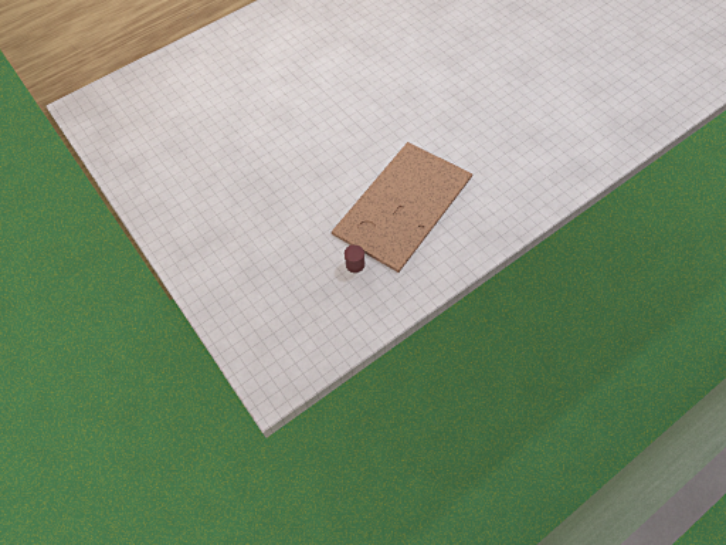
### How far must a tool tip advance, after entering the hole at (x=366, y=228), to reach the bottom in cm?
about 0.3 cm

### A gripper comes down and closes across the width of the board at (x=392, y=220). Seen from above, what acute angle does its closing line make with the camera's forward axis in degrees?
about 55 degrees

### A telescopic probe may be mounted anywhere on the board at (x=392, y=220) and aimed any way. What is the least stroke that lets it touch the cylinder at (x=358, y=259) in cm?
about 0.9 cm

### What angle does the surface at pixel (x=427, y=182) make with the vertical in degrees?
about 90 degrees

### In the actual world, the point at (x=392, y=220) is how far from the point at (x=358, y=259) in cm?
about 10.1 cm

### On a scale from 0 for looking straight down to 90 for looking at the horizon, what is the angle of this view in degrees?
about 30 degrees

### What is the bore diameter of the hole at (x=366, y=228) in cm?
about 2.9 cm

